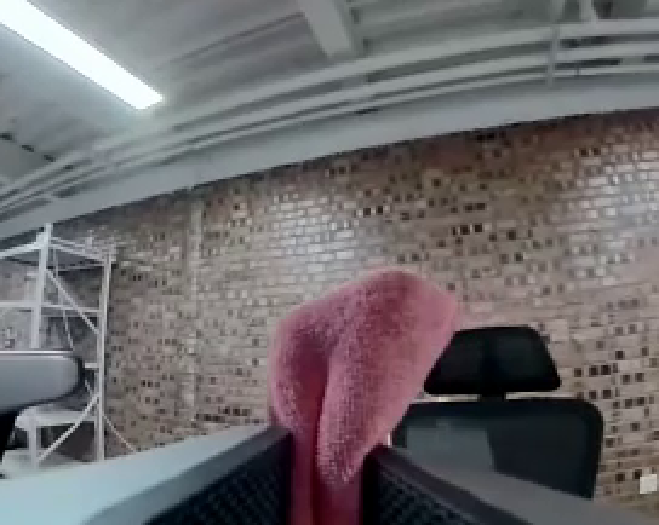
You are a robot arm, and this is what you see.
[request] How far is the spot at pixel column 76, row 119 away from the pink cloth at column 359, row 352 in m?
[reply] roughly 3.32 m
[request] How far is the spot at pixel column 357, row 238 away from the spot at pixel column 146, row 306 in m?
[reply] roughly 1.58 m
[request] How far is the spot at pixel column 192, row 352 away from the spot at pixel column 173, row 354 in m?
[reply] roughly 0.17 m
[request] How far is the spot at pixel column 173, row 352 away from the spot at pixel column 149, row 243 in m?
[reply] roughly 0.85 m
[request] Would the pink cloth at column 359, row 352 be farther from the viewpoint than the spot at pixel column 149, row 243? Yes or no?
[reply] no
